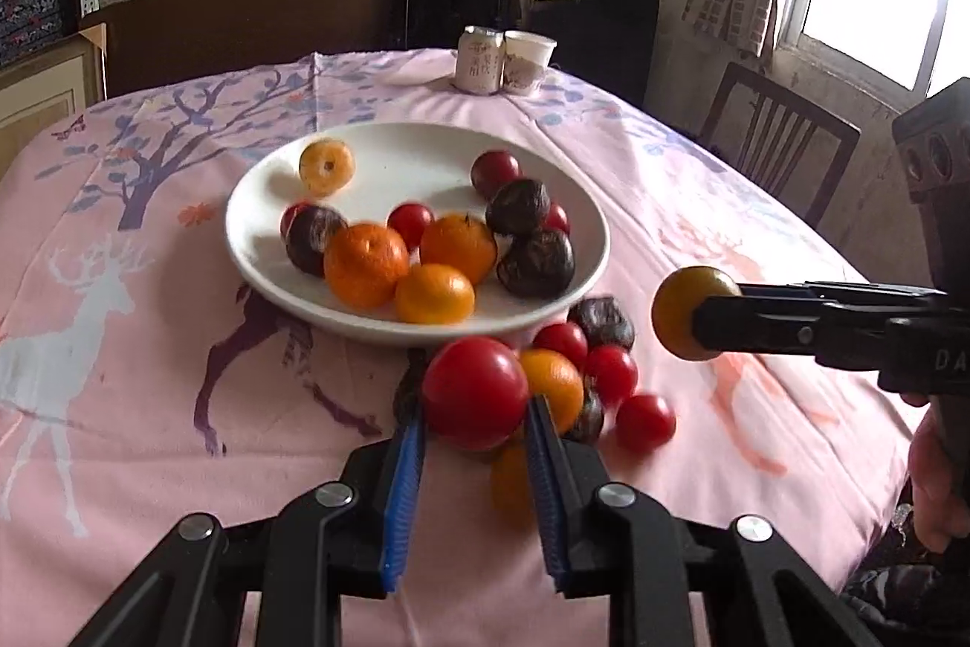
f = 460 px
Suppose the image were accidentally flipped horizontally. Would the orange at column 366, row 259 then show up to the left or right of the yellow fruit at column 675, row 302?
Right.
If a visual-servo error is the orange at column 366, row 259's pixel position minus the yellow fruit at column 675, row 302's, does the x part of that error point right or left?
Left.
